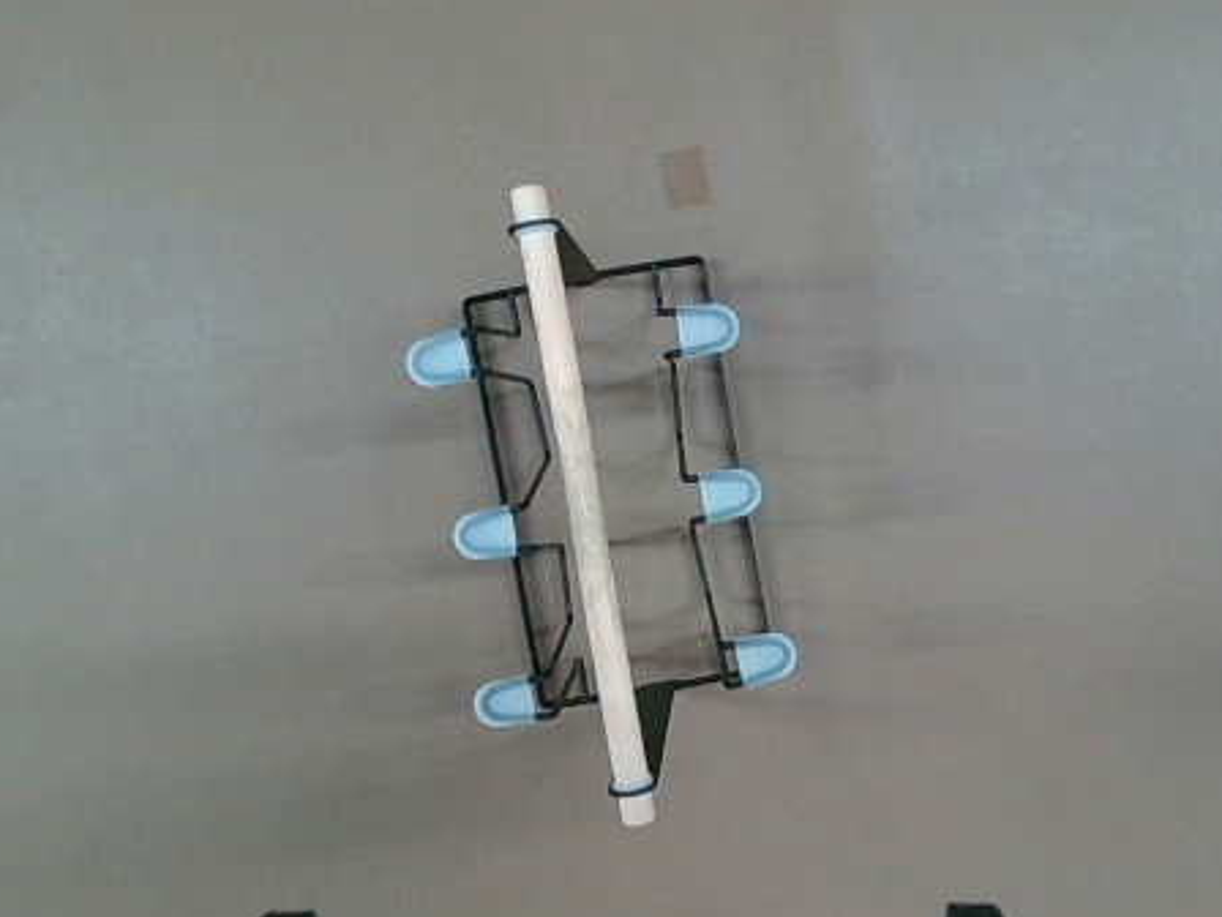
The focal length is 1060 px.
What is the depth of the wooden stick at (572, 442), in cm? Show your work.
Actual span ≈ 24.7 cm
Endpoints: (529, 188), (639, 825)
Span in pixels = sqrt((639 - 529)^2 + (825 - 188)^2) = 646 px
Depth = focal length * actual span / span in pixels = 1060 * 24.7 / 646 = 40.5 cm
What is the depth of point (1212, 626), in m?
0.584
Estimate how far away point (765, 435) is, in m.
0.575
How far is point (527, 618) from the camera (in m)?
0.586
